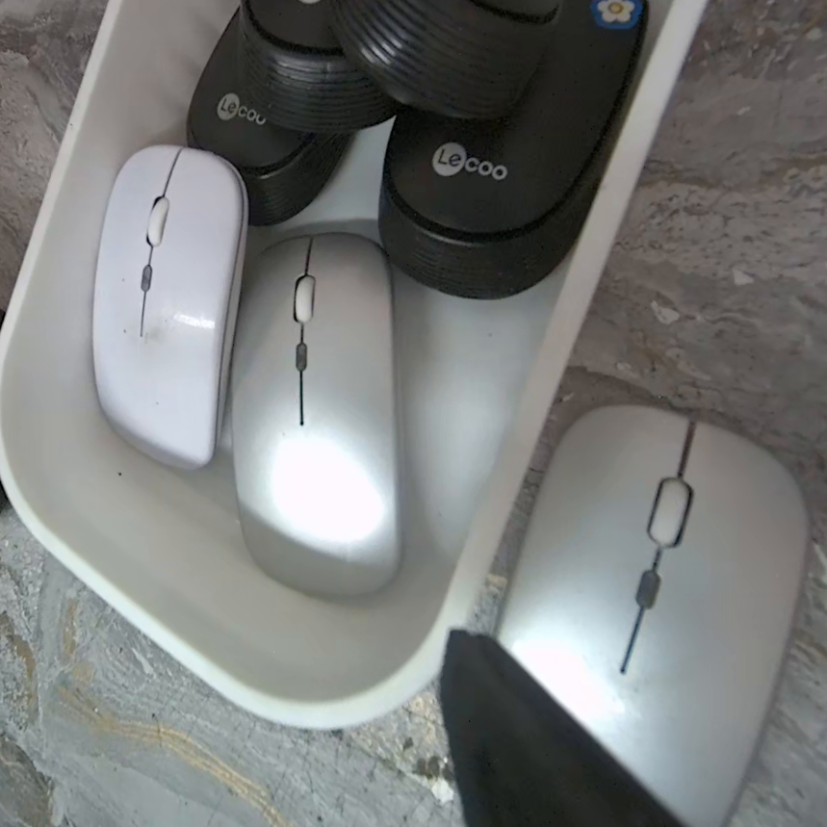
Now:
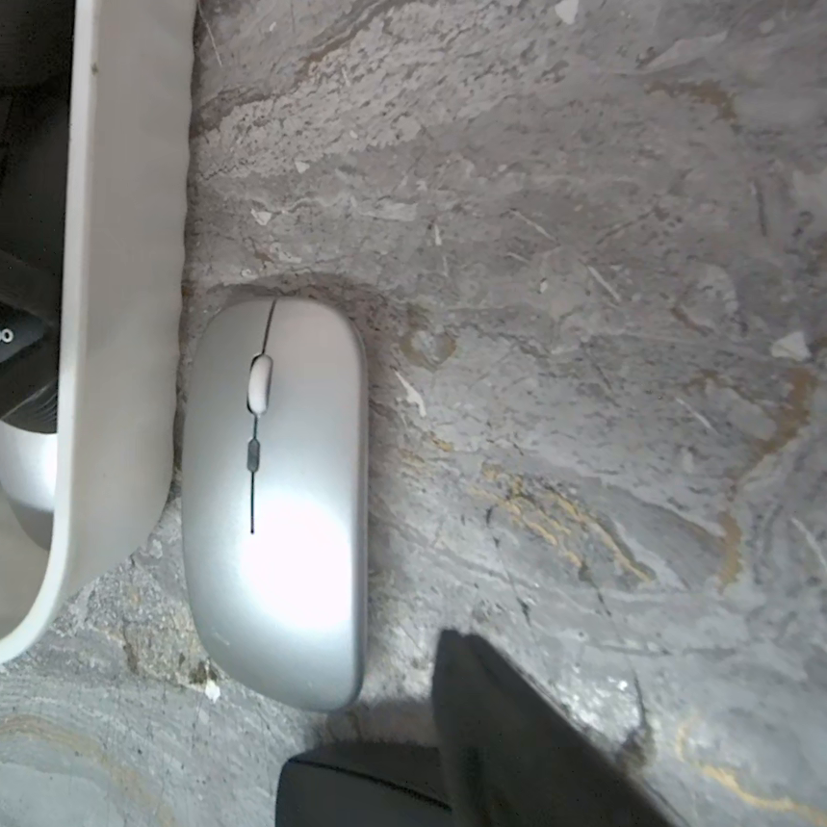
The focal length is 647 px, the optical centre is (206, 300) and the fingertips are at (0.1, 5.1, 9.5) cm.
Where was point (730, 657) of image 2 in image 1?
out of view
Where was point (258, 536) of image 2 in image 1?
[628, 676]
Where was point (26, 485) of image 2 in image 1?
[267, 502]
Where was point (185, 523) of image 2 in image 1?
[502, 620]
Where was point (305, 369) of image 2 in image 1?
[731, 514]
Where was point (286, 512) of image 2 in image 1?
[671, 662]
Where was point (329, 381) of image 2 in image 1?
[765, 539]
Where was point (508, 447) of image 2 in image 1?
out of view
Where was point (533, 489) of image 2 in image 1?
out of view
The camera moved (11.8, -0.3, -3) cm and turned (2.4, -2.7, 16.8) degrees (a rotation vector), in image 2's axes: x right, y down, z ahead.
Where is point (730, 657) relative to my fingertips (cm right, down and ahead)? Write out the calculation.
In image 1: out of view, so can't triangulate
Depth ≈ 14.2 cm
Right of the camera ≈ 11.6 cm
Down from the camera ≈ 7.3 cm
Offset = (right, down, depth) - fingertips = (11.6, 7.3, 14.2) - (0.1, 5.1, 9.5) = (11.5, 2.2, 4.7) cm
If I closed now, would that point be between the fingertips? no
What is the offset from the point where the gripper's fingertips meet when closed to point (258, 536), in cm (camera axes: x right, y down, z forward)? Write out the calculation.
In image 1: (628, 676)
Lens distortion: small
Corrected for the turn = (628, 676) rotated by (-2.4, 2.7, -16.8) degrees = (784, 575)
Disparity in x = 784 - 258 = 526 px
Pixels from centre = 784 - 206 = 578 px
Depth = (focal length * move right - pixels from centre * move ahead) / disparity = (647 * 11.8 - 578 * (-3)) / 526 = (7634.6 - (-1734)) / 526 = 9368.6 / 526 = 17.8 cm
Right of the camera ≈ 1.4 cm
Down from the camera ≈ 6.1 cm
Offset = (right, down, depth) - fingertips = (1.4, 6.1, 17.8) - (0.1, 5.1, 9.5) = (1.3, 1.0, 8.3) cm
If I closed now, would that point be between the fingertips? no
